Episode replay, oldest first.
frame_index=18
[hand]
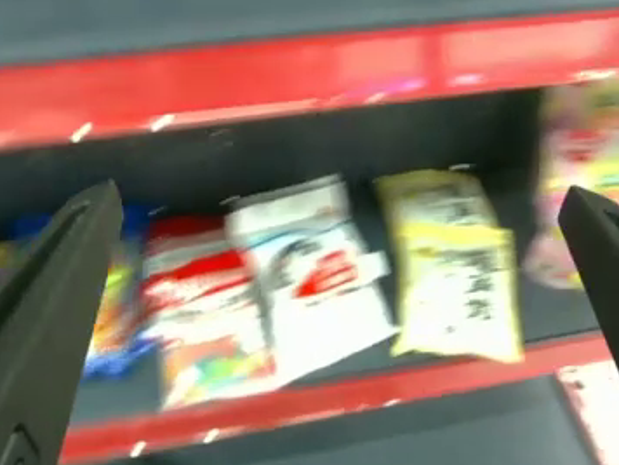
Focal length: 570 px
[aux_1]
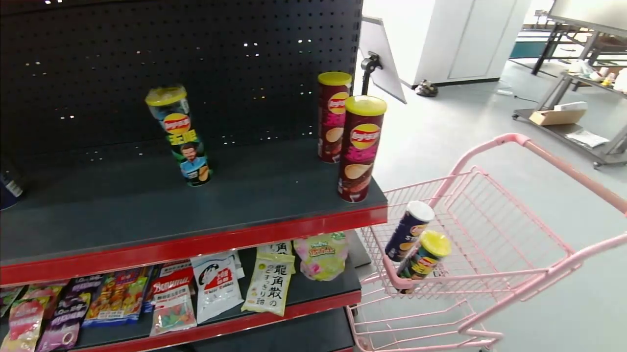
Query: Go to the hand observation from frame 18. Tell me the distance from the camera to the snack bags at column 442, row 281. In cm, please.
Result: 68.3
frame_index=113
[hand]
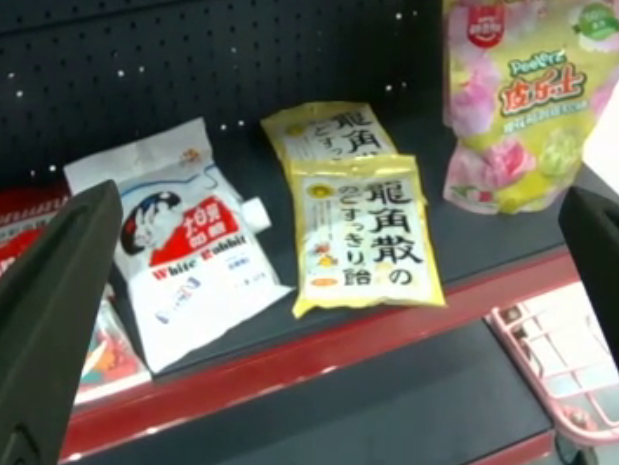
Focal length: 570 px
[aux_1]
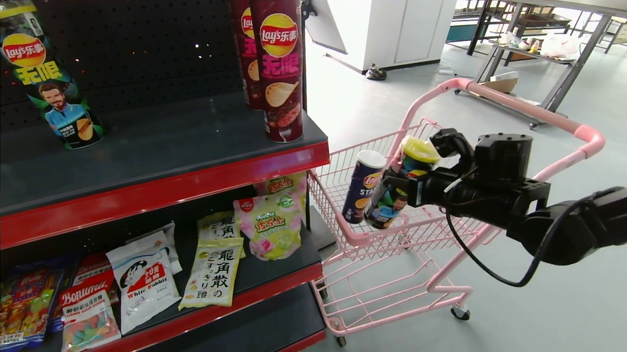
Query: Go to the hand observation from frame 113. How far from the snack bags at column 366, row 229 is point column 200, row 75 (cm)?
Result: 24.9
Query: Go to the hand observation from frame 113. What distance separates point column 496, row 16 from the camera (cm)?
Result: 49.9
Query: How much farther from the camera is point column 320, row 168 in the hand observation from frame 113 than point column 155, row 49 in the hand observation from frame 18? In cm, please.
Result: 29.7
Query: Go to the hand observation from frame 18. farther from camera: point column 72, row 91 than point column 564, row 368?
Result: Nope
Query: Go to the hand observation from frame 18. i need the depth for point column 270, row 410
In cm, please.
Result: 62.3
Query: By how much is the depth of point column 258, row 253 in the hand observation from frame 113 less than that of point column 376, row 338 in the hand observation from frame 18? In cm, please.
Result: 12.6
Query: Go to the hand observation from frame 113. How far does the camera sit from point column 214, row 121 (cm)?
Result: 65.7
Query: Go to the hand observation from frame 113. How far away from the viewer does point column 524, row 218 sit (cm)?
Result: 58.9
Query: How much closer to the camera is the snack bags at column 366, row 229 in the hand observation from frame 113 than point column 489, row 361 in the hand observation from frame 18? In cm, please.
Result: 9.1
